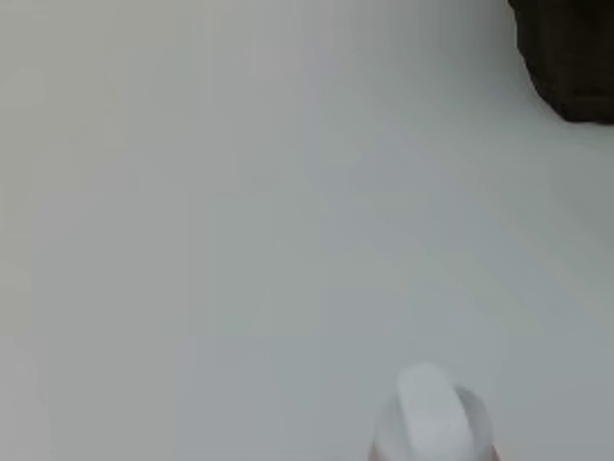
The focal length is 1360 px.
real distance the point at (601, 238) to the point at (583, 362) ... 58 millimetres.
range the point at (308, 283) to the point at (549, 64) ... 124 millimetres.
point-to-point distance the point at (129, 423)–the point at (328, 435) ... 66 millimetres.
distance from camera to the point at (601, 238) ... 493 millimetres.
